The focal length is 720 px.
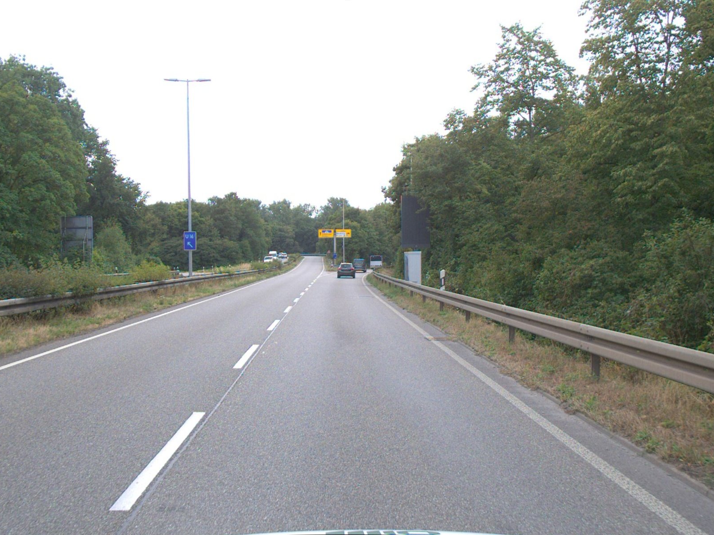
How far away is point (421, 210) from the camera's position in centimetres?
3922

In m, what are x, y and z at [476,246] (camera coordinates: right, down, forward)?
(5.41, -0.92, 32.75)

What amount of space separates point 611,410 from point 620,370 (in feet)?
7.13

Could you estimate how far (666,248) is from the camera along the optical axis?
20.8 meters

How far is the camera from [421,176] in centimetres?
3857

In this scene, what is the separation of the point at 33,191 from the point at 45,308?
3452cm

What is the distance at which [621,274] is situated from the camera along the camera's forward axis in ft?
70.4

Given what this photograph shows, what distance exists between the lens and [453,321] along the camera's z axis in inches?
675

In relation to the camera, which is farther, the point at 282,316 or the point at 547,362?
the point at 282,316

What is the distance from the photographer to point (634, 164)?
2419cm

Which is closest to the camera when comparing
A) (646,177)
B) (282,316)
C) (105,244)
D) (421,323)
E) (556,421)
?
(556,421)

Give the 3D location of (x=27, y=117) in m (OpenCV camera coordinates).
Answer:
(-21.99, -9.56, 47.74)

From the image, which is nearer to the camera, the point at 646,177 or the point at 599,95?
the point at 646,177

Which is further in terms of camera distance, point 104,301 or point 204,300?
point 204,300

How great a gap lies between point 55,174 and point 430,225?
25449 millimetres

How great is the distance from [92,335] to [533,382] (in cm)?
912

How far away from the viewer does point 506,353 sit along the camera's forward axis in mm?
11355

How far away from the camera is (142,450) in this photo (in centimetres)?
577

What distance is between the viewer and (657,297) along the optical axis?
18353 millimetres

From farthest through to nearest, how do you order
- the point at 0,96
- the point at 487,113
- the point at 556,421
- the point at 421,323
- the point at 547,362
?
the point at 0,96 > the point at 487,113 > the point at 421,323 > the point at 547,362 > the point at 556,421

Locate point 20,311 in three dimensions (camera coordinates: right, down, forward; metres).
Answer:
(-6.81, 0.86, 14.49)

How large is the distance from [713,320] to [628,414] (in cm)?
880

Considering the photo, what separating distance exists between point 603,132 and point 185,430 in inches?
893
